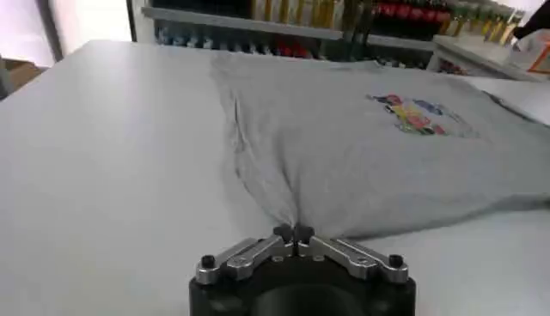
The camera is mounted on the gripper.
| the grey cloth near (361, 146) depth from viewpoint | 35.0 cm |
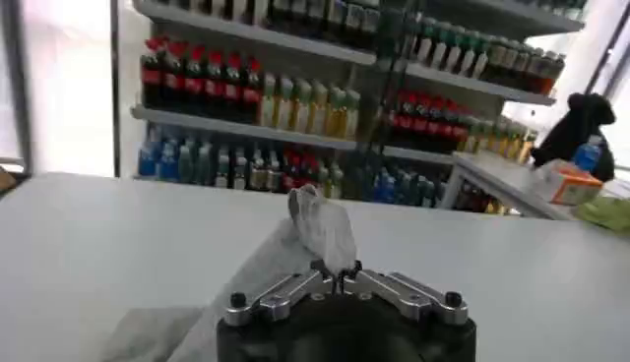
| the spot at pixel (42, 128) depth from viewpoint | 170.4 cm |
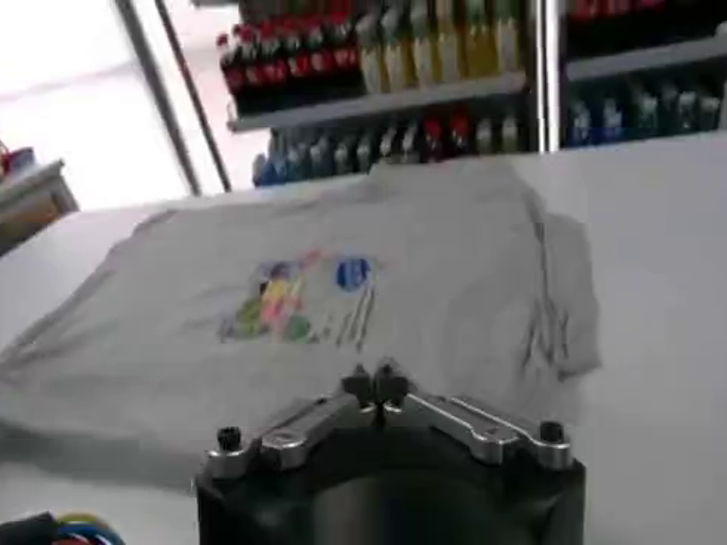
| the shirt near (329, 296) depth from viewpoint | 50.8 cm |
